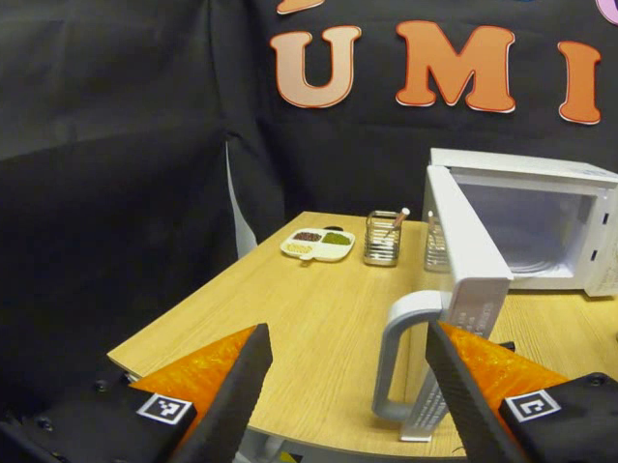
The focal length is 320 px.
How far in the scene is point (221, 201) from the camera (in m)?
1.17

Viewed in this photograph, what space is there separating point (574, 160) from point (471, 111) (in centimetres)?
39.7

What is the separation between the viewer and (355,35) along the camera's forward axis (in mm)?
782

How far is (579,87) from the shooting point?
1.880ft

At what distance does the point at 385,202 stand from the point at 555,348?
0.76 m

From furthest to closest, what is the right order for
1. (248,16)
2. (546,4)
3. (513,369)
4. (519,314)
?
(248,16)
(546,4)
(519,314)
(513,369)

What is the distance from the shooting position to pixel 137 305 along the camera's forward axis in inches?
31.99

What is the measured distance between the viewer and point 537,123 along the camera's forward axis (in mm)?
687

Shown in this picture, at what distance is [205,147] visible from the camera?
1.04m

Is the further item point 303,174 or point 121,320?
point 303,174

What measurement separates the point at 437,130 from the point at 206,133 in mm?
799

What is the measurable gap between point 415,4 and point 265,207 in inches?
40.82

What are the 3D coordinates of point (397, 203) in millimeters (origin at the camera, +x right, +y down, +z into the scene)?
(293, -103, 986)

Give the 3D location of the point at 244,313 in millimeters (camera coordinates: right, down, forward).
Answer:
(-110, 157, 495)

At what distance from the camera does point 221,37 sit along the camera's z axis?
3.184 ft

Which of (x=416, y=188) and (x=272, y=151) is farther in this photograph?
(x=272, y=151)

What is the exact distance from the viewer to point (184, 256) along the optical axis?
3.283 ft

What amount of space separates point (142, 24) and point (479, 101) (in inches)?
43.36

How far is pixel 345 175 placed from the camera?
101.9cm

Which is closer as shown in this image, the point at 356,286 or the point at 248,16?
the point at 356,286

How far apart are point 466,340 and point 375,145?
0.90 metres

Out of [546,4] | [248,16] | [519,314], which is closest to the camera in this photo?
[519,314]

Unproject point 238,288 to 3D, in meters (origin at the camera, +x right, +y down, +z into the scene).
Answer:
(-0.135, 0.124, 0.570)
